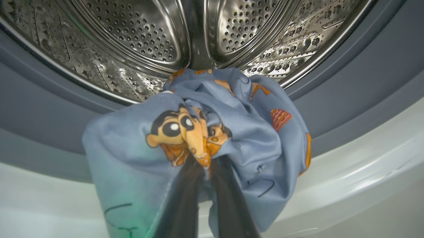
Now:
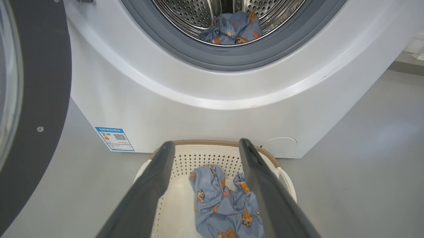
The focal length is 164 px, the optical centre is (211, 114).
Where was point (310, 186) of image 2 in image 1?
out of view
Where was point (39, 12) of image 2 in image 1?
out of view
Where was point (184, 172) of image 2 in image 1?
out of view
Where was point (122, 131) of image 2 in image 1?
out of view
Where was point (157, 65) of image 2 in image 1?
[38, 202]
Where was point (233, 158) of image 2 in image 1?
out of view
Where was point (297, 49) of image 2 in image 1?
[355, 139]
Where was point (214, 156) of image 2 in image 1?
out of view
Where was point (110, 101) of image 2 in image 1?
out of view
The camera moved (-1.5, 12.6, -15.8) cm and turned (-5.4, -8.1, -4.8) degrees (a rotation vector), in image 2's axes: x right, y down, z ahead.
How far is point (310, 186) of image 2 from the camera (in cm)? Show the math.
Same point in image 1: out of view, so can't triangulate
Depth by eye ≈ 46.6 cm
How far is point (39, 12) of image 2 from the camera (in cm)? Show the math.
Same point in image 1: out of view, so can't triangulate
Depth by eye ≈ 15.7 cm
